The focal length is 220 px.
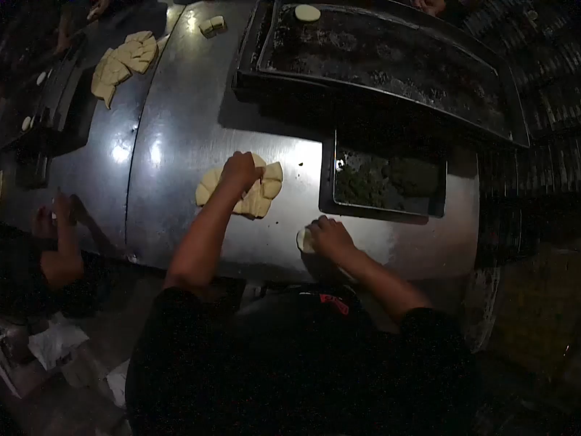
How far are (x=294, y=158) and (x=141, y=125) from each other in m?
0.50

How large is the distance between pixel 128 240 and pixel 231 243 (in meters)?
0.34

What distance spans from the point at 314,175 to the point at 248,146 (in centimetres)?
19.0

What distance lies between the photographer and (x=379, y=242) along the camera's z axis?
1.963 feet

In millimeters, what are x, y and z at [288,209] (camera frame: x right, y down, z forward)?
(-6, -23, 581)

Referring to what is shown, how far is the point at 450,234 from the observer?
649 millimetres

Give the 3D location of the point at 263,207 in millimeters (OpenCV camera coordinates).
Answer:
(-65, -27, 543)

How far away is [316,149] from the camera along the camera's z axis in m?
0.58

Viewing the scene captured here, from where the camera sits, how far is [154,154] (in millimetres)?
551

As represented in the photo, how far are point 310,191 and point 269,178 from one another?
11.6 cm

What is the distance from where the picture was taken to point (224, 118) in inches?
21.90

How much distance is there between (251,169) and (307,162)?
17.7 centimetres

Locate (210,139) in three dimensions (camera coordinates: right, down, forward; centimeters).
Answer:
(-21.8, -21.6, 55.7)

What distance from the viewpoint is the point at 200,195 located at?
0.53m

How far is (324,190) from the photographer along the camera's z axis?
59.3 centimetres

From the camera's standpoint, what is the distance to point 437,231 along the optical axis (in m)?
0.64

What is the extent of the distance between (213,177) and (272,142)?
181 millimetres

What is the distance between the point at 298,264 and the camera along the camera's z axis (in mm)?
582
